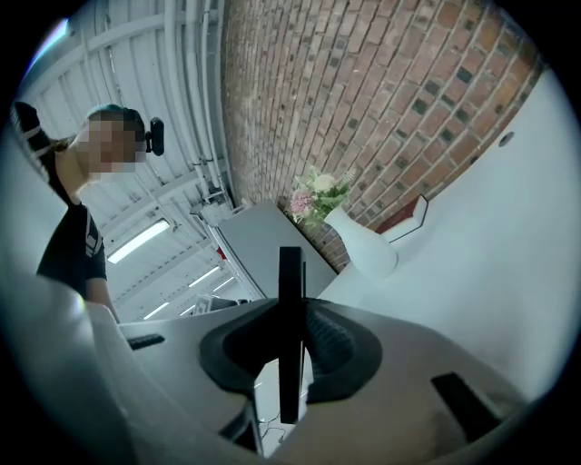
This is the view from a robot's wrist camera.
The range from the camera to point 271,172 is 106 centimeters.
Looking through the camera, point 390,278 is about 25 centimeters away.
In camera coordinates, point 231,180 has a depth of 203 centimeters.
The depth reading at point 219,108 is 111 centimeters.
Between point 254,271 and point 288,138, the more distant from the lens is point 254,271.
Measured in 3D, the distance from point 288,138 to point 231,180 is 161 centimeters.
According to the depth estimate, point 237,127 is 108 centimeters from the camera.
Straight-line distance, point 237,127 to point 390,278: 154 centimeters.
